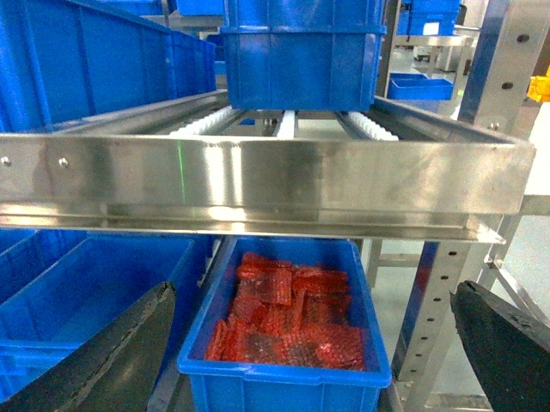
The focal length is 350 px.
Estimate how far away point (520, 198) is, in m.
0.32
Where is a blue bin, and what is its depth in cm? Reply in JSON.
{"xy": [222, 385], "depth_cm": 56.3}
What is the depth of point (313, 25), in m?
0.69
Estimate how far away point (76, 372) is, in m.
0.06
